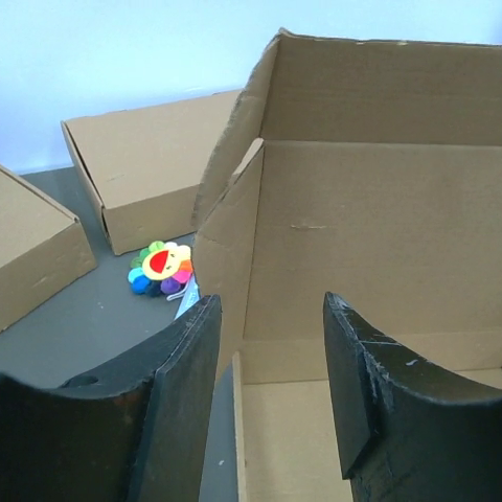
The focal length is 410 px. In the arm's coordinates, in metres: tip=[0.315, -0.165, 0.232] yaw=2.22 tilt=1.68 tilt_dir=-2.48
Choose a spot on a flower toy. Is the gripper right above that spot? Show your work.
Flower toy: pixel (161, 271)
Where the gripper would land: (247, 489)
Gap right in the image ≈ -0.096 m
Gap up in the image ≈ 0.186 m
Image right, in the arm's axes = (cos(yaw), sin(yaw)) = (cos(2.22), sin(2.22)) = (-0.605, 0.797)
Image up, in the arm's axes = (-sin(yaw), cos(yaw)) = (-0.797, -0.605)
Move = gap right · image right + gap up · image up = -0.096 · (-0.605, 0.797) + 0.186 · (-0.797, -0.605) = (-0.090, -0.189) m
New position = tip + move = (0.315, -0.165) + (-0.090, -0.189) = (0.225, -0.354) m
Distance to move = √((-0.090)² + (-0.189)²) = 0.209 m
Lined up (within 0.02 m)? 0.209 ≥ 0.02, so no
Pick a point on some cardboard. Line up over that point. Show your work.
Cardboard: pixel (5, 246)
Where the gripper would land: (247, 489)
Gap right in the image ≈ -0.222 m
Gap up in the image ≈ 0.162 m
Image right, in the arm's axes = (cos(yaw), sin(yaw)) = (cos(2.22), sin(2.22)) = (-0.605, 0.797)
Image up, in the arm's axes = (-sin(yaw), cos(yaw)) = (-0.797, -0.605)
Move = gap right · image right + gap up · image up = -0.222 · (-0.605, 0.797) + 0.162 · (-0.797, -0.605) = (0.005, -0.275) m
New position = tip + move = (0.315, -0.165) + (0.005, -0.275) = (0.320, -0.440) m
Distance to move = √(0.005² + (-0.275)²) = 0.275 m
Lined up to begin with (within 0.02 m)? 0.275 ≥ 0.02, so no
